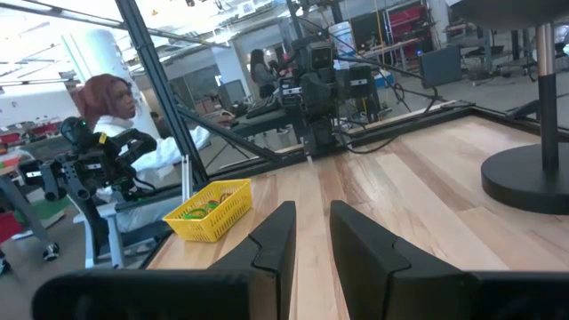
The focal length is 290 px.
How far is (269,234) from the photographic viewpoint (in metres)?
0.08

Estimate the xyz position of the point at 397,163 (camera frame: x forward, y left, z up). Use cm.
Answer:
(57.7, -22.3, -0.2)

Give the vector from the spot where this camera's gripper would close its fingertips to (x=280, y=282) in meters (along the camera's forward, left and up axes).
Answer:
(-0.048, 0.012, -0.007)

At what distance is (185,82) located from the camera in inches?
179.49

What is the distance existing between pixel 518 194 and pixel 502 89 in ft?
11.85

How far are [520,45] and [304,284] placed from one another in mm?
4770

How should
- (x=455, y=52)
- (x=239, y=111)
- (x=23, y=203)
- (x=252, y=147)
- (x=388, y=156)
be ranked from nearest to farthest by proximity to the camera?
(x=388, y=156) → (x=252, y=147) → (x=239, y=111) → (x=23, y=203) → (x=455, y=52)

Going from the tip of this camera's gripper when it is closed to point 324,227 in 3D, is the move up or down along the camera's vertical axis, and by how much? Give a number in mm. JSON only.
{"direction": "down", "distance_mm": 82}

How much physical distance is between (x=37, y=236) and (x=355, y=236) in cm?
377.2

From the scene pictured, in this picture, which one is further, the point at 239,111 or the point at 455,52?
the point at 455,52

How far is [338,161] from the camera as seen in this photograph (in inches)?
26.97

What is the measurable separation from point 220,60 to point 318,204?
14.939 feet

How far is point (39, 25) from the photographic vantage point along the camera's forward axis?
3.70 metres

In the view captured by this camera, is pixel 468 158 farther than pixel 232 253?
Yes

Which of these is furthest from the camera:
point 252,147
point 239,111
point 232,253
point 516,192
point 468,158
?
point 239,111

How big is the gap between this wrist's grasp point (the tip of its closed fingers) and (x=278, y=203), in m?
0.47

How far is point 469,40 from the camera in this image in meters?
4.14

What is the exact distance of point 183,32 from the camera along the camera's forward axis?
4.47m

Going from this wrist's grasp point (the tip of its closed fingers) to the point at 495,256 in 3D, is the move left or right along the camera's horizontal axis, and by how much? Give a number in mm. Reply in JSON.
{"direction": "right", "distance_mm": 210}

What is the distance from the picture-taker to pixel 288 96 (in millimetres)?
1220

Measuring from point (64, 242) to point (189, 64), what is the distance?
9.603ft

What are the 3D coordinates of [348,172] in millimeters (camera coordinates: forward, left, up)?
(608, -132, -23)

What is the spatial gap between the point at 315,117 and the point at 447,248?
0.47m

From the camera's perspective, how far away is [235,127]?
127.6 centimetres

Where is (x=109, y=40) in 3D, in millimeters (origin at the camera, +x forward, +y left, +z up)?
(3480, 2138, 1474)

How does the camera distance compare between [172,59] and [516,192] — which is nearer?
[516,192]

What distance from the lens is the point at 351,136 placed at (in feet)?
2.52
